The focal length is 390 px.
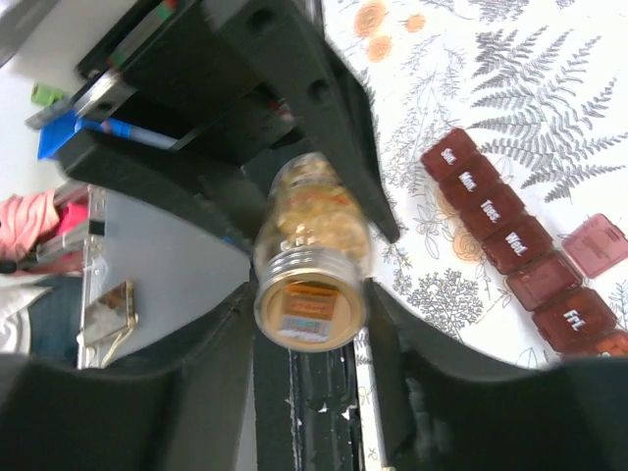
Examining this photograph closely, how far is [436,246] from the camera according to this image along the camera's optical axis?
1.036 feet

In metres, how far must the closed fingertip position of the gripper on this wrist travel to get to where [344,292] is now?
0.022

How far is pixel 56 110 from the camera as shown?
68.9cm

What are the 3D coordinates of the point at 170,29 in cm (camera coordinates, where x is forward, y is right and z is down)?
(11.7, -4.4, -6.5)

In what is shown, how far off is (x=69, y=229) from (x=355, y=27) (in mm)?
701

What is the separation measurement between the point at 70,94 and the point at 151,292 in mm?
483

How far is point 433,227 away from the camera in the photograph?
12.60 inches

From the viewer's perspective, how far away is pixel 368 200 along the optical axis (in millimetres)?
164

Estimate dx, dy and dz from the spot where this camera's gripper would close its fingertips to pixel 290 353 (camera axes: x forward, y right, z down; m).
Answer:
(0.243, -0.023, 0.097)

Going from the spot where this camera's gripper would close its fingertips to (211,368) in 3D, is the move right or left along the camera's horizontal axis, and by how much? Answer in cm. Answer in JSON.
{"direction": "left", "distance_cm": 2.1}

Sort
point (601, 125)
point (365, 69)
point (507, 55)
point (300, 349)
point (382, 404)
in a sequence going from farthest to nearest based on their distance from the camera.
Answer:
1. point (365, 69)
2. point (507, 55)
3. point (601, 125)
4. point (300, 349)
5. point (382, 404)

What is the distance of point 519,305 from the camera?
0.894 ft

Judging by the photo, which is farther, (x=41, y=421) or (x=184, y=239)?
(x=184, y=239)

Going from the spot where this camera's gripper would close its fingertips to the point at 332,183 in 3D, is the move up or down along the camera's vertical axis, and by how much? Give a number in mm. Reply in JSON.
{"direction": "up", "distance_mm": 44}

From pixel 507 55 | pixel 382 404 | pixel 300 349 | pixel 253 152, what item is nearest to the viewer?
pixel 382 404

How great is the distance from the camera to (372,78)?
37.9 centimetres

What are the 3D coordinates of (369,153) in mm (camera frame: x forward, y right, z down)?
(184, 26, -41)

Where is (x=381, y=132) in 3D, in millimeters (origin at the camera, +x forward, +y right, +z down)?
(364, 63, -101)

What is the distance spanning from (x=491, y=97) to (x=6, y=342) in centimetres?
104.3

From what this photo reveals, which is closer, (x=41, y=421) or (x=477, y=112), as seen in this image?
(x=41, y=421)

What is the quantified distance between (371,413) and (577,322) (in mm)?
179

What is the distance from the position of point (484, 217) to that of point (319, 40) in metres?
0.189

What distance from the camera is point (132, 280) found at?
0.612m

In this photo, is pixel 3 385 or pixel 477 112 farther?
pixel 477 112

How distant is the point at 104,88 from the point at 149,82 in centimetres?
1.7

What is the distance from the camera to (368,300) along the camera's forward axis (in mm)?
136

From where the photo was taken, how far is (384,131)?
1.188ft
